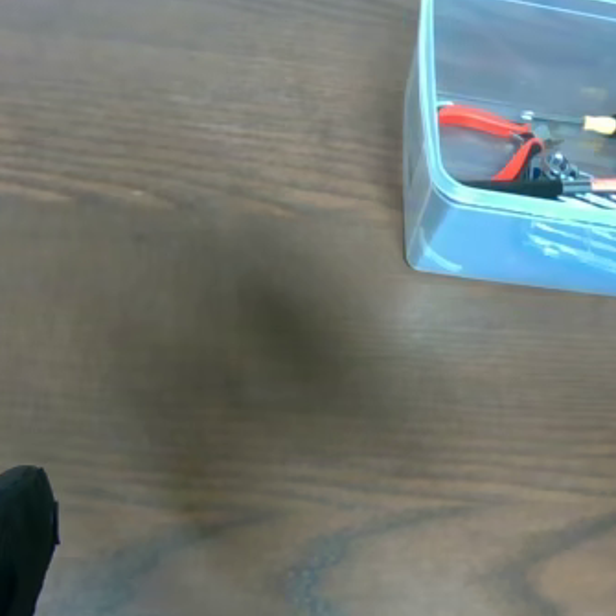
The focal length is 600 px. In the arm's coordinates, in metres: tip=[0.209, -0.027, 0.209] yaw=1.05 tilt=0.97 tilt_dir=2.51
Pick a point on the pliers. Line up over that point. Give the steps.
Pliers: pixel (456, 116)
Going straight down, the gripper lands at: (265, 581)
Error right in the image ≈ 0.113 m
Error up in the image ≈ 0.303 m
Image right, in the arm's axes = (cos(yaw), sin(yaw)) = (cos(1.05), sin(1.05)) = (0.498, 0.867)
Image up, in the arm's axes = (-sin(yaw), cos(yaw)) = (-0.867, 0.498)
Move = error right × image right + error up × image up = 0.113 × (0.498, 0.867) + 0.303 × (-0.867, 0.498) = (-0.206, 0.249) m
New position = tip + move = (0.209, -0.027) + (-0.206, 0.249) = (0.003, 0.222) m
Length of the move = √((-0.206)² + 0.249²) = 0.323 m
Lined up before moving (within 0.02 m)? 0.323 ≥ 0.02, so no
